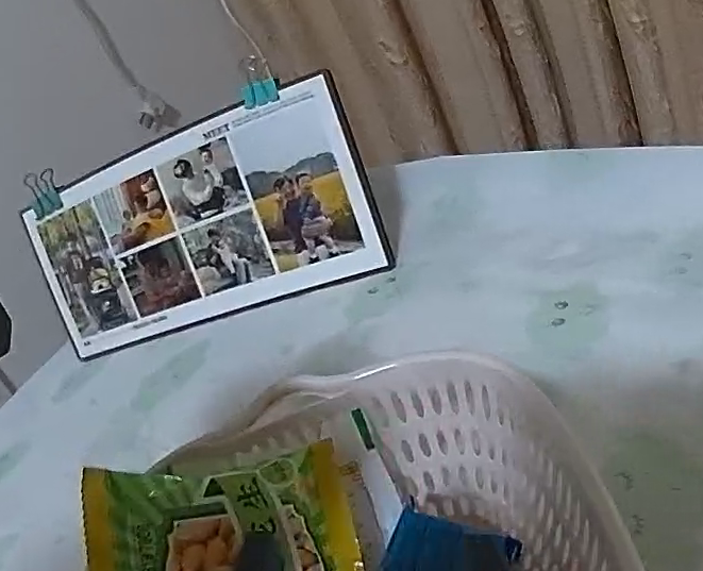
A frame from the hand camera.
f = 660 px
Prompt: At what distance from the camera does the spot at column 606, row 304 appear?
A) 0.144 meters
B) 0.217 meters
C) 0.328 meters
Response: C) 0.328 meters

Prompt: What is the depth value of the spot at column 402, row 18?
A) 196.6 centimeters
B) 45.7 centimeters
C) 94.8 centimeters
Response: C) 94.8 centimeters

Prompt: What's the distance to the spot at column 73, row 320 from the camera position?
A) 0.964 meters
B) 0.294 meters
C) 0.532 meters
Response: C) 0.532 meters

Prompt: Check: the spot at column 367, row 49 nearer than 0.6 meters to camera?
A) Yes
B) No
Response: B) No

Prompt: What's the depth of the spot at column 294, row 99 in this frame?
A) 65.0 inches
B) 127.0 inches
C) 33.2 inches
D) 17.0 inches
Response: D) 17.0 inches

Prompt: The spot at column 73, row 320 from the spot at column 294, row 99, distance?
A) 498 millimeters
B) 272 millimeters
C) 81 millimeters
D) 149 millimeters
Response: B) 272 millimeters

